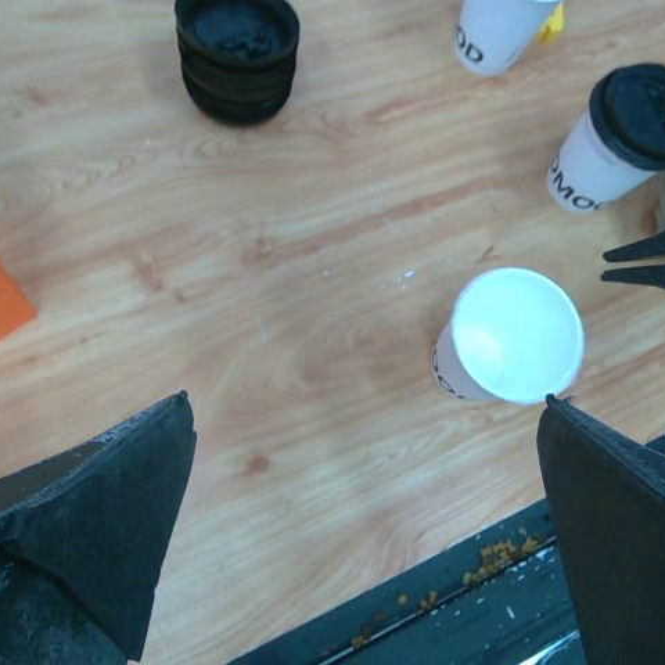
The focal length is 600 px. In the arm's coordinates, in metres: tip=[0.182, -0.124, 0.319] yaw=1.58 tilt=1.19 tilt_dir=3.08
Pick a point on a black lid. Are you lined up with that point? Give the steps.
Black lid: pixel (643, 103)
Where the gripper would land if lowered straight down: (293, 482)
Error right in the image ≈ 0.246 m
Error up in the image ≈ 0.278 m
Image right, in the arm's axes = (cos(yaw), sin(yaw)) = (cos(1.58), sin(1.58)) = (-0.009, 1.000)
Image up, in the arm's axes = (-sin(yaw), cos(yaw)) = (-1.000, -0.009)
Move = error right × image right + error up × image up = 0.246 × (-0.009, 1.000) + 0.278 × (-1.000, -0.009) = (-0.280, 0.243) m
Target = tip + move = (0.182, -0.124) + (-0.280, 0.243) = (-0.098, 0.119) m
Length of the move = √((-0.280)² + 0.243²) = 0.371 m
Lined up (within 0.02 m)? 0.371 ≥ 0.02, so no
